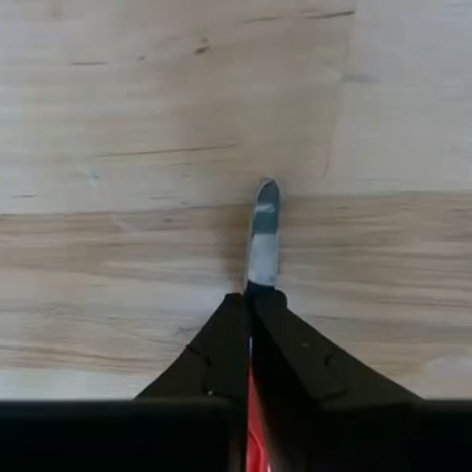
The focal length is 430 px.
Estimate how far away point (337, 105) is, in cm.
8.9
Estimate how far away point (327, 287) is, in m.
0.116
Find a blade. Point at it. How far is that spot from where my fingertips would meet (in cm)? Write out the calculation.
Where the fingertips would meet: at (253, 314), depth ~ 11.0 cm
Blade: at (261, 256), depth ~ 10.6 cm
Forward = object depth - fingertip depth = 10.6 - 11.0 = -0.4 cm
Right of the fingertips ~ 0.2 cm
Down from the fingertips ~ -1.5 cm
Straight-line distance = sqrt(forward**2 + right**2 + down**2) = sqrt((-0.4)**2 + 0.2**2 + (-1.5)**2) = 1.6 cm
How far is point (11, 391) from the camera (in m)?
0.145
